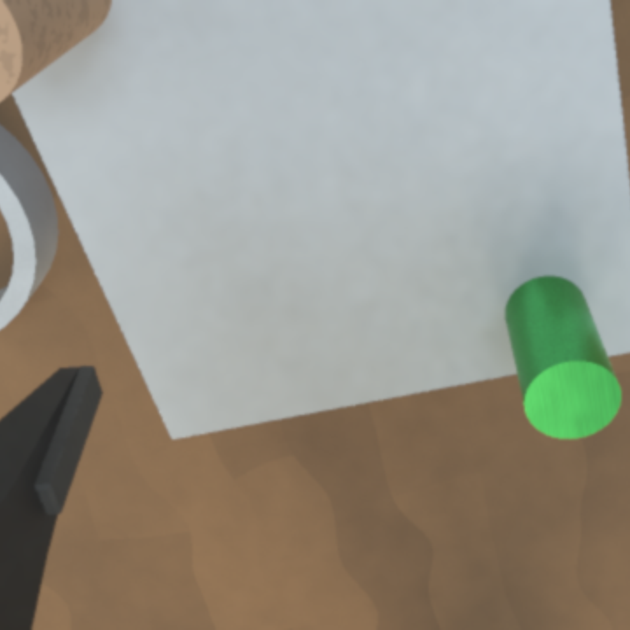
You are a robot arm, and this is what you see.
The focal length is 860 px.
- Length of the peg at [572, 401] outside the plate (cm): 4.6
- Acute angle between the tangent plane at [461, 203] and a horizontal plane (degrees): 0
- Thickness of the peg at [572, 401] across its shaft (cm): 2.4
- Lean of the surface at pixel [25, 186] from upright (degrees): 0
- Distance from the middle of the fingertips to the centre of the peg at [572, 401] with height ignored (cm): 7.5
